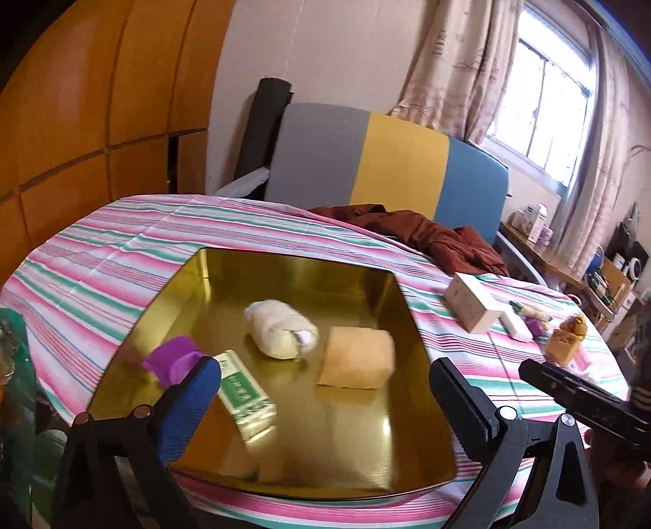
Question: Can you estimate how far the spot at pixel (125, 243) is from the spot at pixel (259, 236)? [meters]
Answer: Somewhere around 0.28 meters.

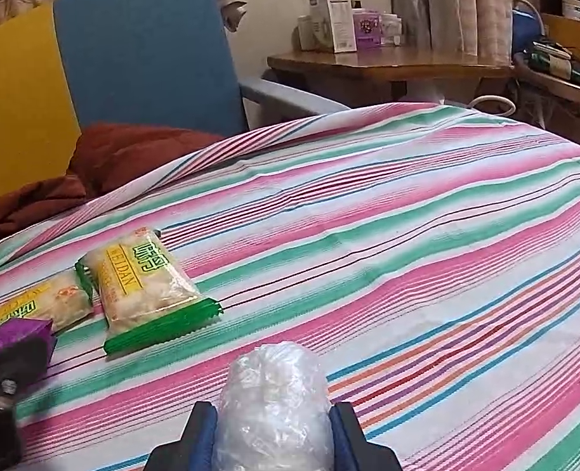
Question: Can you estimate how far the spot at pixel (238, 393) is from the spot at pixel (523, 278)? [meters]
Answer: Somewhere around 0.17 meters.

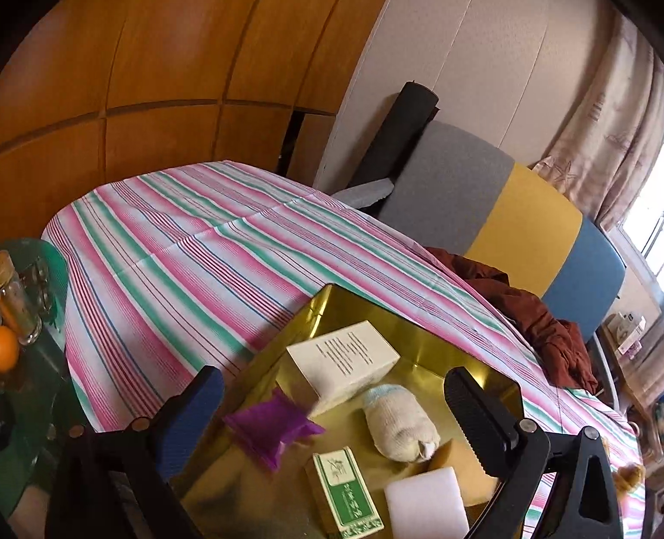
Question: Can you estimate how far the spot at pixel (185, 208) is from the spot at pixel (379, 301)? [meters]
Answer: Somewhere around 0.37 meters.

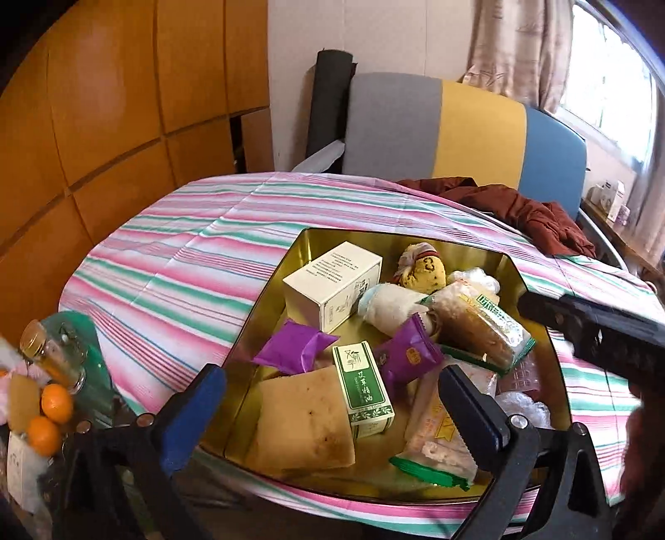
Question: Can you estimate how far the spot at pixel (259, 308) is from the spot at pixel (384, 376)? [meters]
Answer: Somewhere around 0.12 meters.

